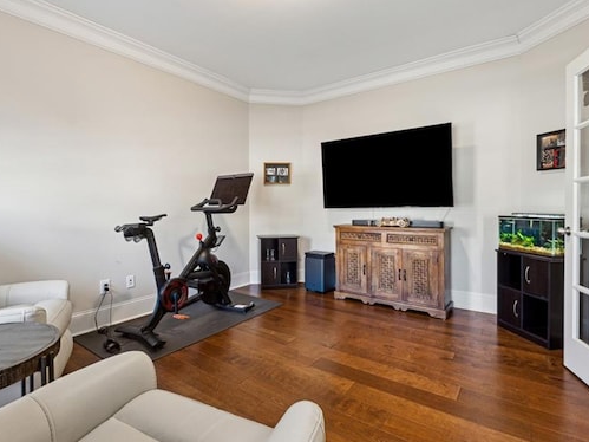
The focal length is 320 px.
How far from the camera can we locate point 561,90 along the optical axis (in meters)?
2.90

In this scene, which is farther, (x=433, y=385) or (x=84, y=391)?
(x=433, y=385)

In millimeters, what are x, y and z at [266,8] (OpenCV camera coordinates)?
(-241, -1742, 2581)

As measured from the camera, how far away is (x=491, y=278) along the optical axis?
11.3 ft

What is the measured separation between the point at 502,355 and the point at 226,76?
13.0ft

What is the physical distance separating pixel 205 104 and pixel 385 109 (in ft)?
7.28

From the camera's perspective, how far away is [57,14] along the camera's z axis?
8.15ft

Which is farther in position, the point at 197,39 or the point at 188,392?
the point at 197,39

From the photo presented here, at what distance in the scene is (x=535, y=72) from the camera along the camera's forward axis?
3087 millimetres

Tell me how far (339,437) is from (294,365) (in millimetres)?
724

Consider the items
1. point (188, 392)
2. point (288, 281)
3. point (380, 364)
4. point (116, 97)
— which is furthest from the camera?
point (288, 281)

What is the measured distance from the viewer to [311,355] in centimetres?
247

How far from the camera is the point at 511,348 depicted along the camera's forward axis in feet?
8.69

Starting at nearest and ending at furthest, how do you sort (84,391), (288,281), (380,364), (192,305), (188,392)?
1. (84,391)
2. (188,392)
3. (380,364)
4. (192,305)
5. (288,281)

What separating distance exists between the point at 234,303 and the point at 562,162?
3372 mm

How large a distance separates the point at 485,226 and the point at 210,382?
3.03 meters

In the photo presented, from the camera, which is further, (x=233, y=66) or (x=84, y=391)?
(x=233, y=66)

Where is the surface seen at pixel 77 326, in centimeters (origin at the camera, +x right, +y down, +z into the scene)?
(-190, 92, 272)

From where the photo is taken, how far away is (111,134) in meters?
2.93

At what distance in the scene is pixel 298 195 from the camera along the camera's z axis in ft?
15.3

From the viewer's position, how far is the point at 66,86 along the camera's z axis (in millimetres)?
2600

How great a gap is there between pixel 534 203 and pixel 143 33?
3974 mm

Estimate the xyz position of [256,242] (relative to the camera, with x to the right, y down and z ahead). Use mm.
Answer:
(-560, 310, 4614)
